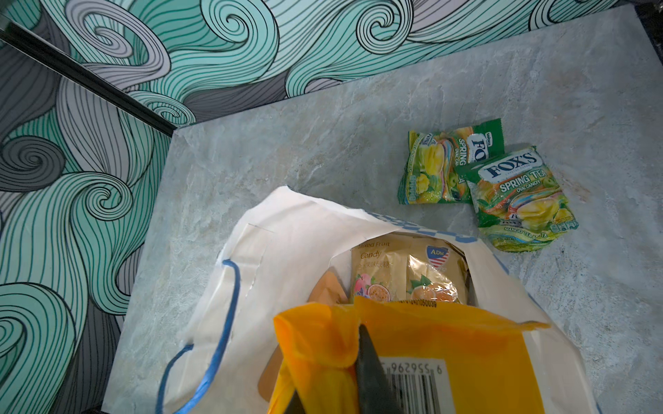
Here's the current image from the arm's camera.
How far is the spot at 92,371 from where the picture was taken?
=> 57.8 cm.
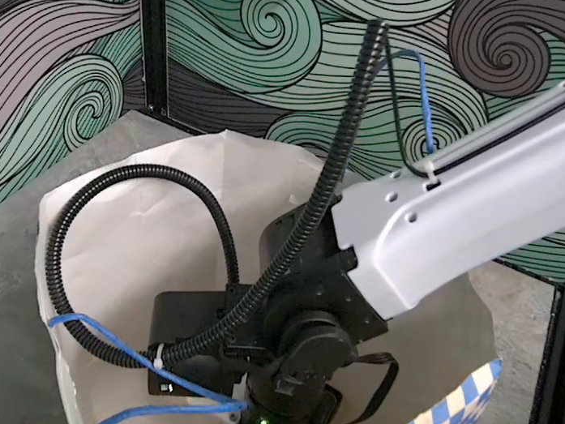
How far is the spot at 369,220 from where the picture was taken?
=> 31.6 cm.
